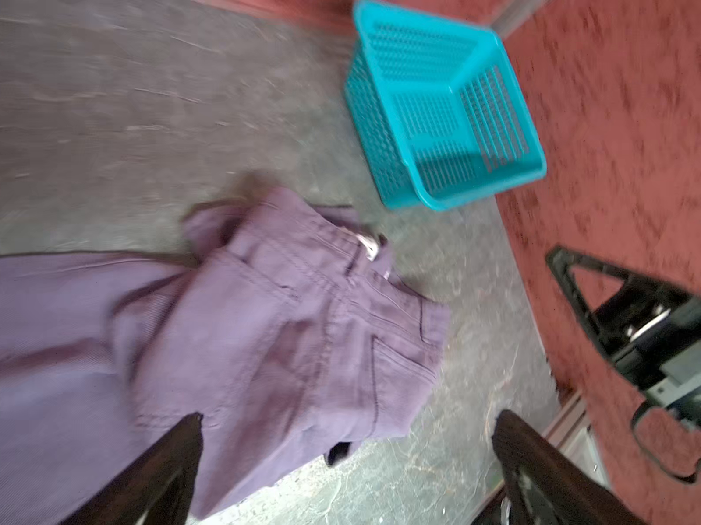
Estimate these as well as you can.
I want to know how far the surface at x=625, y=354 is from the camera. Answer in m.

0.211 metres

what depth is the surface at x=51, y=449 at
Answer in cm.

22.4 centimetres

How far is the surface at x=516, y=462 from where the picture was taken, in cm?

8.4 centimetres

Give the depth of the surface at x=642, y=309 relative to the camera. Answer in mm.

213 millimetres

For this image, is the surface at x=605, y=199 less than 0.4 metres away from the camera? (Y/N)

N

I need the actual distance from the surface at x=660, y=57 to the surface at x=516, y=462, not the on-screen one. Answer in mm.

664 millimetres

